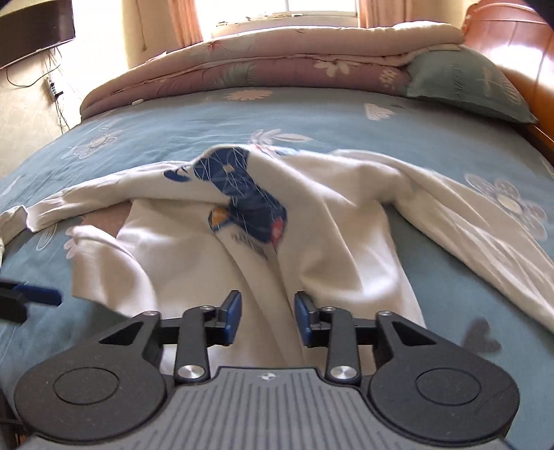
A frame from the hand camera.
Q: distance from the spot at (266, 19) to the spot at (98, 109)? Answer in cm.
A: A straight line from the spot at (266, 19) to the spot at (98, 109) would be 172.0 cm long.
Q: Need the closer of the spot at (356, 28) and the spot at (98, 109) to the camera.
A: Between the spot at (98, 109) and the spot at (356, 28), the nearer to the camera turns out to be the spot at (356, 28).
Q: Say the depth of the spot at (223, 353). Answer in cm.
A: The camera is separated from the spot at (223, 353) by 15.7 cm.
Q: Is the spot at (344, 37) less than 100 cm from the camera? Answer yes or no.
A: Yes.
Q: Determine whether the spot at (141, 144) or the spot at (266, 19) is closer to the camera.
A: Comparing the spot at (141, 144) and the spot at (266, 19), the smaller distance from the camera belongs to the spot at (141, 144).
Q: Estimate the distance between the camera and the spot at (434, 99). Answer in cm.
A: Measured from the camera, the spot at (434, 99) is 52.8 cm away.
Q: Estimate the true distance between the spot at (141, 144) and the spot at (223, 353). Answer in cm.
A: The segment joining the spot at (141, 144) and the spot at (223, 353) has a length of 51.9 cm.
